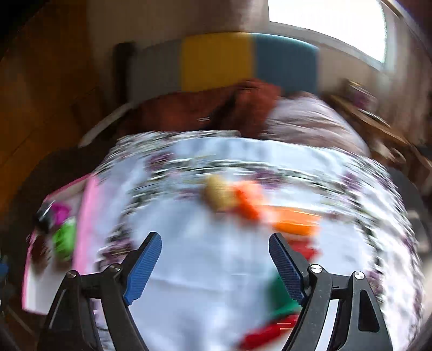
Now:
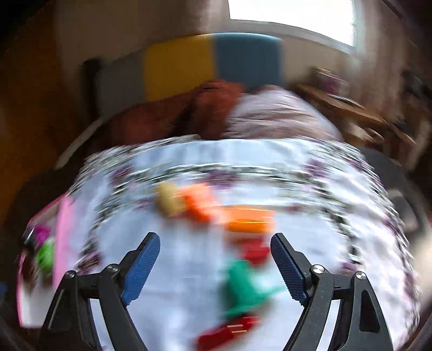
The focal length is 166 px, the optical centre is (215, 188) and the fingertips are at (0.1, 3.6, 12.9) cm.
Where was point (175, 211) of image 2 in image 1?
[226, 205]
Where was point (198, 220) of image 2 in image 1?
[248, 217]
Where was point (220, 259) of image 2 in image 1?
[269, 259]
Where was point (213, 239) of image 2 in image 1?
[262, 238]
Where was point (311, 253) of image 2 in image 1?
[345, 260]
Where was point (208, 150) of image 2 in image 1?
[253, 148]
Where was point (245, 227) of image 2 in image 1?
[292, 228]
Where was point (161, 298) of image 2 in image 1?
[203, 295]
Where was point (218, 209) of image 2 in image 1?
[268, 208]
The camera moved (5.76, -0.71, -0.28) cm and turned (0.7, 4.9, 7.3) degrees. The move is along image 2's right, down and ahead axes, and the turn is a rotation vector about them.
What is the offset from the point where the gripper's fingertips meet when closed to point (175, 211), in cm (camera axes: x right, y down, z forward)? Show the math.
Same point in image 1: (226, 205)
Lens distortion: small
Corrected for the turn = (226, 205) rotated by (-0.7, -4.9, -7.3) degrees = (214, 206)
Disparity in x = 214 - 175 = 39 px
Pixels from centre = 214 - 215 = -1 px
Depth = (focal length · move right - pixels from centre · move ahead) / disparity = (166 · 5.76 - (-1) · (-0.28)) / 39 = (956.16 - 0.28) / 39 = 955.88 / 39 = 24.5 cm
Right of the camera = (x - centre x) · depth / focal length = (175 - 215) · 24.5 / 166 = -5.9 cm
Down from the camera = (y - centre y) · depth / focal length = (211 - 188) · 24.5 / 166 = 3.4 cm
Offset = (right, down, depth) - fingertips = (-5.9, 3.4, 24.5) - (0.1, 3.6, 12.9) = (-6.0, -0.2, 11.6) cm
Would the fingertips close on that exact spot? no
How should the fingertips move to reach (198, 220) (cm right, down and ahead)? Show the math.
Same point in image 1: (248, 217)
Lens distortion: small
Corrected for the turn = (248, 217) rotated by (-0.7, -4.9, -7.3) degrees = (237, 215)
Disparity in x = 237 - 198 = 39 px
Pixels from centre = 237 - 215 = 22 px
Depth = (focal length · move right - pixels from centre · move ahead) / disparity = (166 · 5.76 - 22 · (-0.28)) / 39 = (956.16 - (-6.16)) / 39 = 962.32 / 39 = 24.7 cm
Right of the camera = (x - centre x) · depth / focal length = (198 - 215) · 24.7 / 166 = -2.5 cm
Down from the camera = (y - centre y) · depth / focal length = (220 - 188) · 24.7 / 166 = 4.8 cm
Offset = (right, down, depth) - fingertips = (-2.5, 4.8, 24.7) - (0.1, 3.6, 12.9) = (-2.6, 1.2, 11.8) cm
Would the fingertips close on that exact spot? no
